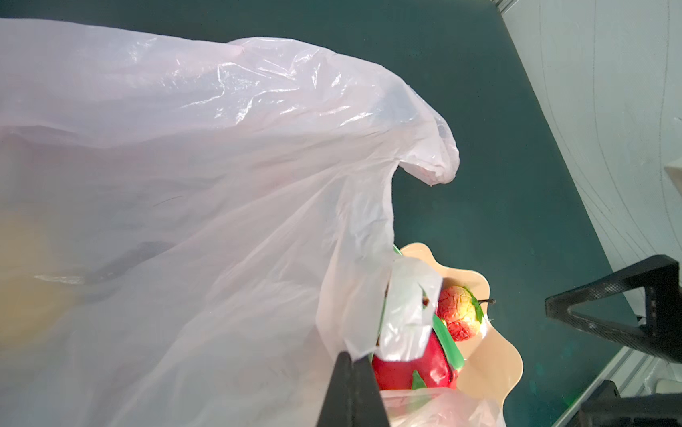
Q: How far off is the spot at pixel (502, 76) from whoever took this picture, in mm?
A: About 539 millimeters.
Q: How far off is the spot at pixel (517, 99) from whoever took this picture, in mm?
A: About 541 millimeters.
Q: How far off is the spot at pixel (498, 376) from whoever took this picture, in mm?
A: About 306 millimeters.
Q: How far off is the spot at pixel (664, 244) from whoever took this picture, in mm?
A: About 479 millimeters.
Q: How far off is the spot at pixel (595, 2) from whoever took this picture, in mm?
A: About 498 millimeters.
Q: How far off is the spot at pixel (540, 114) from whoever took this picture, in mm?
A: About 561 millimeters.
